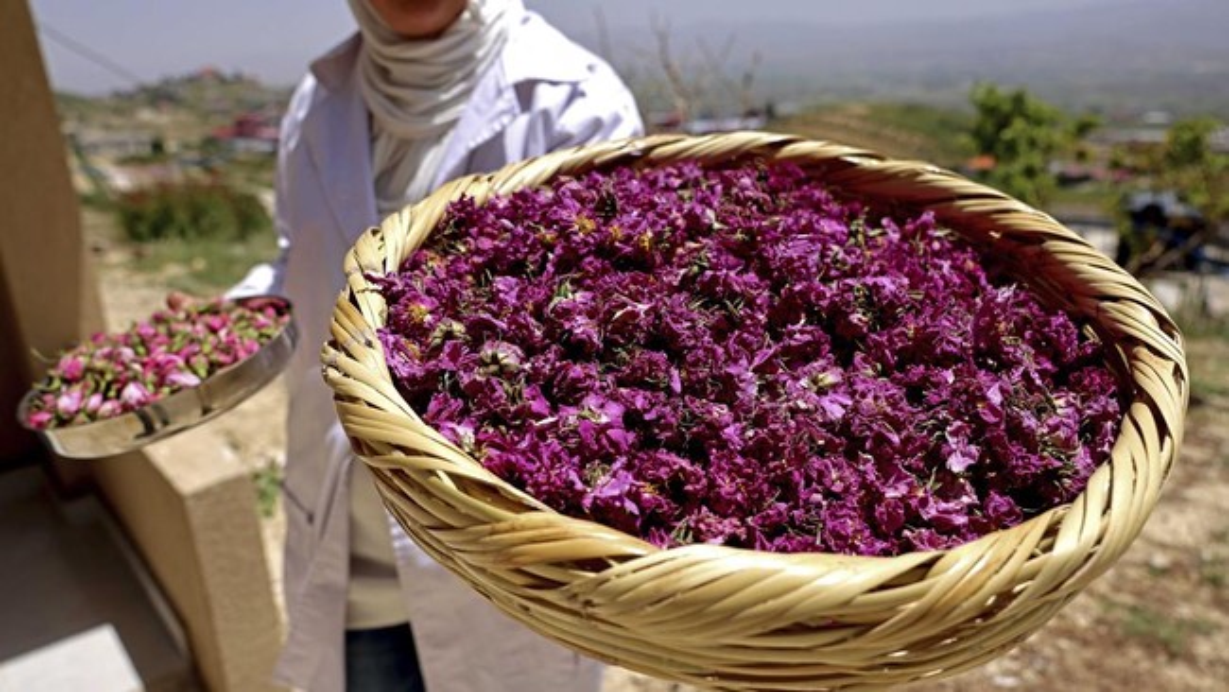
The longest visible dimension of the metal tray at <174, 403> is 0.28 m.
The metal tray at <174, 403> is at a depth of 1.32 m.
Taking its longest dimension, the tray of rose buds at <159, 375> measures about 0.32 m.
